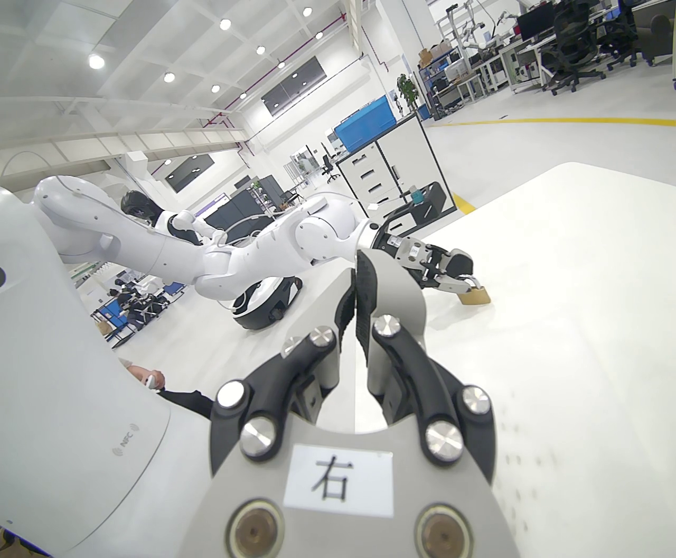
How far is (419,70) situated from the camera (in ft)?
18.296

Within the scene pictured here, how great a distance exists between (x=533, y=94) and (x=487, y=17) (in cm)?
268.5

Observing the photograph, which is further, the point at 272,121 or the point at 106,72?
the point at 272,121

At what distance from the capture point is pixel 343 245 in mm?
416

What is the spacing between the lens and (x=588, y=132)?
2.112m

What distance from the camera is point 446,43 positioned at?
209.61 inches

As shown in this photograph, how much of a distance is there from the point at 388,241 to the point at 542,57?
5.139m

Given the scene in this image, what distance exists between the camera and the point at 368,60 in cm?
619.7

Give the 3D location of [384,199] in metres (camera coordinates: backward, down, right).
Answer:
(-2.230, -0.584, 0.345)

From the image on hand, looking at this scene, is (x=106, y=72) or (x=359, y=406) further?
(x=106, y=72)

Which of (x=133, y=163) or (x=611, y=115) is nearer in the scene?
(x=611, y=115)

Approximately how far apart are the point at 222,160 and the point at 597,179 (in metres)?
7.278

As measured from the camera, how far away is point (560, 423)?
0.763 ft

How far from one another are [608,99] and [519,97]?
7.343 feet

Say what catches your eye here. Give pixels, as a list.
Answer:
- matching label (338, 481)

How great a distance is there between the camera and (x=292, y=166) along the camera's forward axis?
6300mm

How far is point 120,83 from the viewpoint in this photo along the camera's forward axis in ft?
12.899

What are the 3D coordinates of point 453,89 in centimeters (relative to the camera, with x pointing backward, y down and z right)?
(-566.0, -404.5, 246.7)
